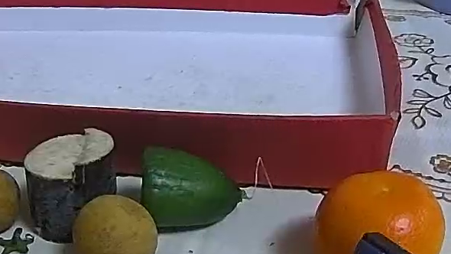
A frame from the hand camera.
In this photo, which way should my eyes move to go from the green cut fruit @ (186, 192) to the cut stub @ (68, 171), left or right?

left

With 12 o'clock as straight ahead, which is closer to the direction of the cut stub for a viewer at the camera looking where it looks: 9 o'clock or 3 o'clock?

9 o'clock

